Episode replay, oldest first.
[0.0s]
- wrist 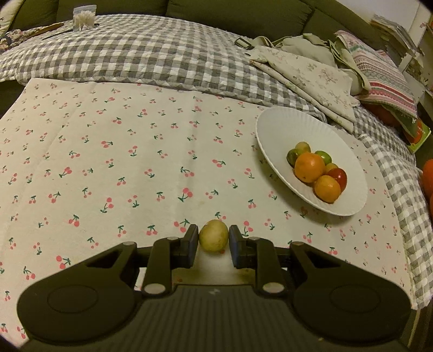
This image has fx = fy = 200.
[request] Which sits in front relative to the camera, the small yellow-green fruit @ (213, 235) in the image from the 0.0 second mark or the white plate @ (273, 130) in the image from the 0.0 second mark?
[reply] The small yellow-green fruit
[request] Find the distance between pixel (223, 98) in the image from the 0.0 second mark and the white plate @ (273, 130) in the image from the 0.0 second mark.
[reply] About 4.7 in
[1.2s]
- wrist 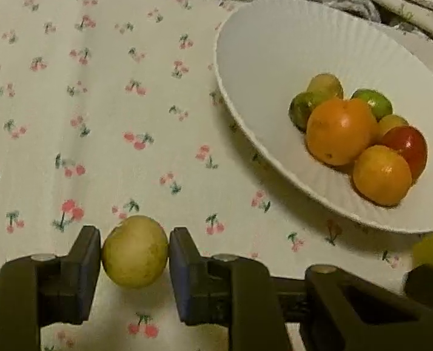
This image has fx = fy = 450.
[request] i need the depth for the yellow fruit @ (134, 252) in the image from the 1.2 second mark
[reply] About 5.8 in
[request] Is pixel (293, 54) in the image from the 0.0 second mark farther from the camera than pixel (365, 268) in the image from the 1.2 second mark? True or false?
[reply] True
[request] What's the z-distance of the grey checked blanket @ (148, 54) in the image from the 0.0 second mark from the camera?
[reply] About 12.4 in
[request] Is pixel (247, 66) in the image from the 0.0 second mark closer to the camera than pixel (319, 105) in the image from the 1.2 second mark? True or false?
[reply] False
